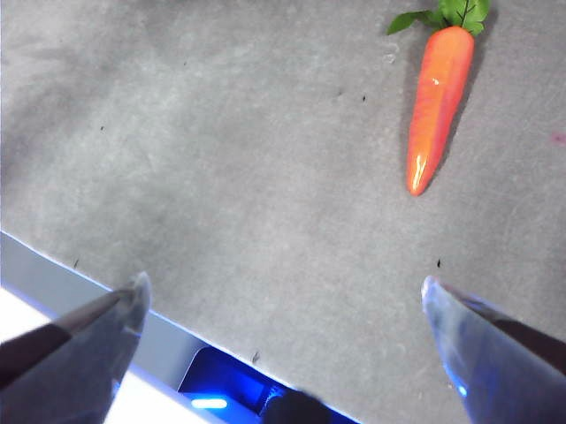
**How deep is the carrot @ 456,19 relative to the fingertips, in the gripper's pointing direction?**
~26.0 centimeters.

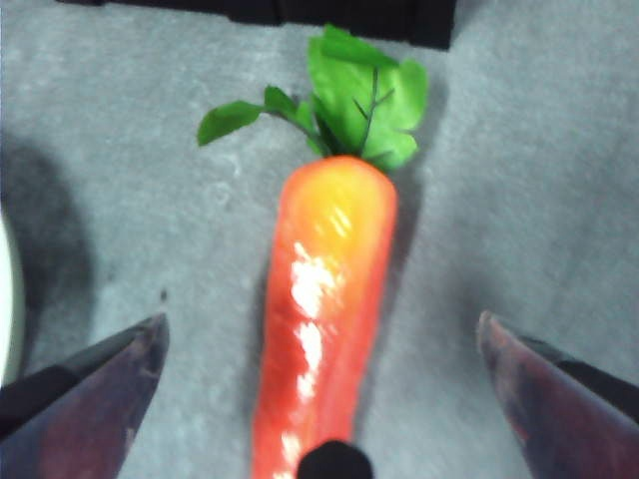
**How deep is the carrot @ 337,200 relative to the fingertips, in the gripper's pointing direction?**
~1.4 centimeters.

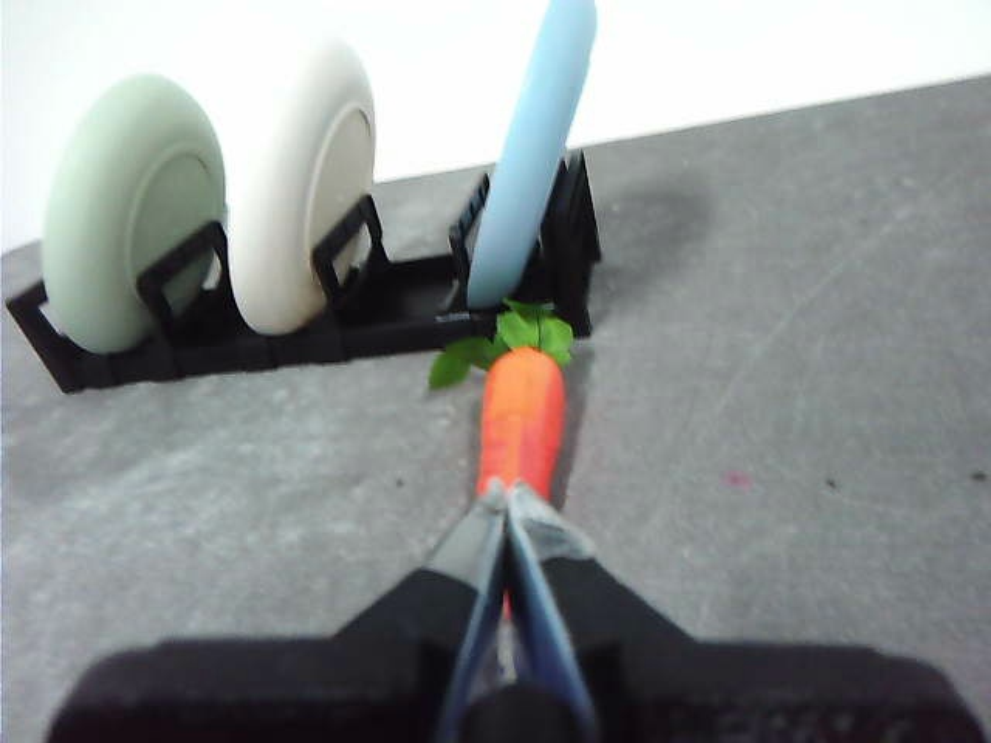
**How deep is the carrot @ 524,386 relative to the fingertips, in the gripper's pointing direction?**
~18.8 centimeters.

